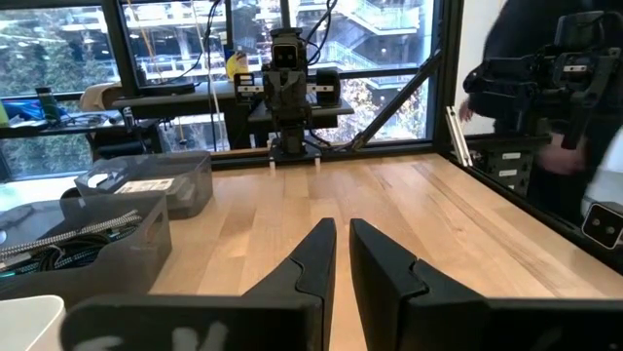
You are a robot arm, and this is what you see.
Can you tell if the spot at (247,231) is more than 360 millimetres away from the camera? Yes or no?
yes
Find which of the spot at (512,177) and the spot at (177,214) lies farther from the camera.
spot at (512,177)
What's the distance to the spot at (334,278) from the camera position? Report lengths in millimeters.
65
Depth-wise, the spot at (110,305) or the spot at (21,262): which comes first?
spot at (110,305)
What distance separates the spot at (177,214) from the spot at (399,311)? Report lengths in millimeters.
556
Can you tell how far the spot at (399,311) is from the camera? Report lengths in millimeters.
60
